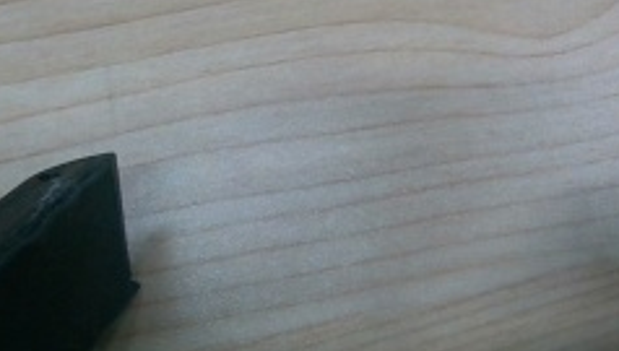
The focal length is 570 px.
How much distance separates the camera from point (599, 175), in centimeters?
Point (599, 175) lies at roughly 10 cm from the camera.
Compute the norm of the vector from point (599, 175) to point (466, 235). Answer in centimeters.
The distance separating point (599, 175) and point (466, 235) is roughly 3 cm.
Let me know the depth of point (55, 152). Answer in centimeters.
The range from the camera to point (55, 152) is 11 cm.
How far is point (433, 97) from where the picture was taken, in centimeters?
The depth of point (433, 97) is 11 cm.
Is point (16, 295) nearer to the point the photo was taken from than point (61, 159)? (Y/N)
Y.
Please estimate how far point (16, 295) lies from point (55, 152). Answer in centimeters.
The real-world distance between point (16, 295) and point (55, 152) is approximately 5 cm.
